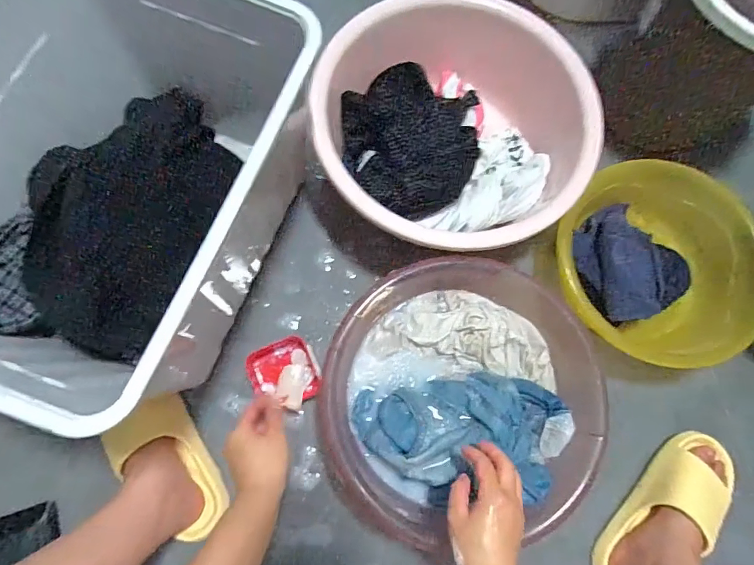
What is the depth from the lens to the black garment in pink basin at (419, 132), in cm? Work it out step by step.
Edge pixels: (410, 61), (410, 220)
Actual span parallel to the image plane ≈ 23.9 cm
Span in pixels = 220 − 61 = 159 px
Focal length ≈ 440 px
Depth = focal length × actual span ÷ span in pixels = 440 × 23.9 ÷ 159 = 66.1 cm
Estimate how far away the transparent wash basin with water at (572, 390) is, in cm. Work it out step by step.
Edge pixels: (445, 256), (445, 563)
Actual span parallel to the image plane ≈ 41.2 cm
Span in pixels = 563 − 256 = 307 px
Depth = focal length × actual span ÷ span in pixels = 440 × 41.2 ÷ 307 = 59.0 cm
